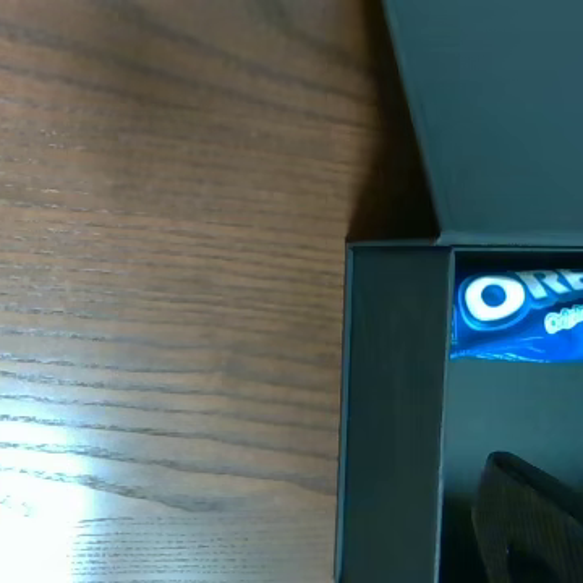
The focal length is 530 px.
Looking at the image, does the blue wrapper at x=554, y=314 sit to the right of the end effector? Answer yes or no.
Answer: yes
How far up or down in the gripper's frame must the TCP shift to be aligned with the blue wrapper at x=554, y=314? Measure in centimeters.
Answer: Go 3.9 centimeters down.
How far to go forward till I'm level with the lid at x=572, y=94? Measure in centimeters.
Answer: The lid at x=572, y=94 is 16.0 centimeters ahead.
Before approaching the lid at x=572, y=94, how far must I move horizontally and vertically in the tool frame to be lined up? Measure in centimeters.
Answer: It's 14.4 centimeters right and 5.1 centimeters up.
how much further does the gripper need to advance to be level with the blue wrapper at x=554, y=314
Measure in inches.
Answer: The blue wrapper at x=554, y=314 is 5.3 inches ahead.
